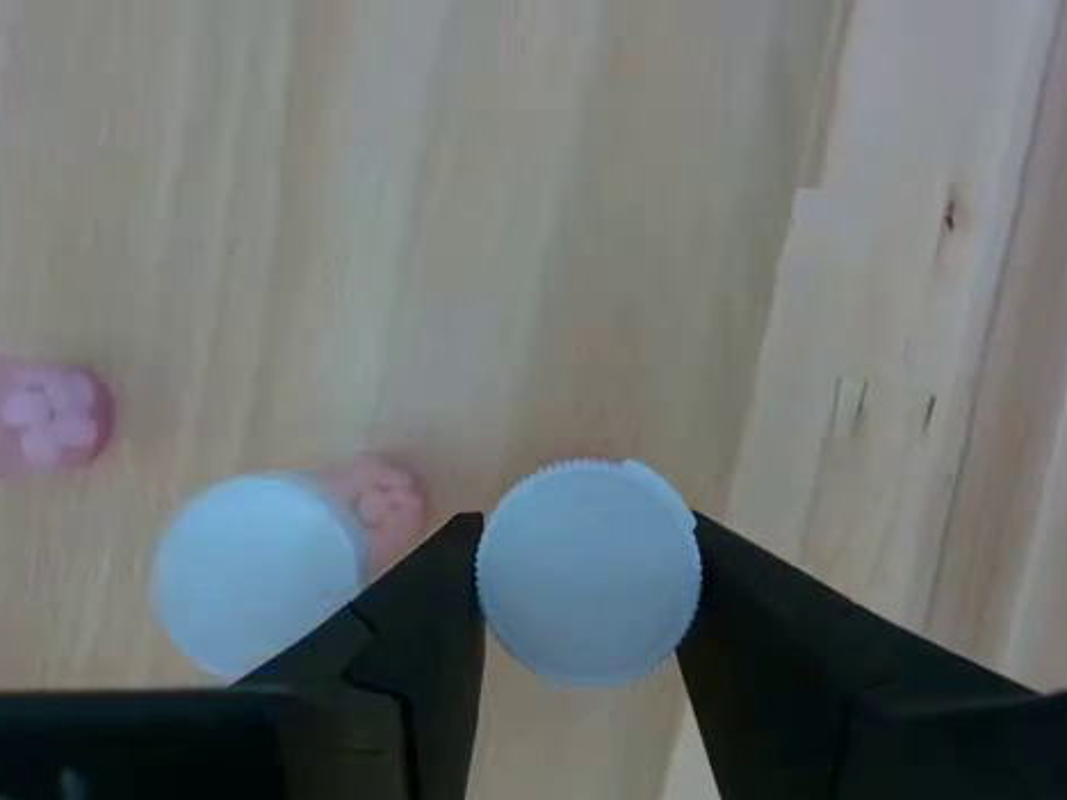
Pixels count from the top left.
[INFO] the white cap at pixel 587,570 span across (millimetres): 27
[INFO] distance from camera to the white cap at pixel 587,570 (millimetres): 85
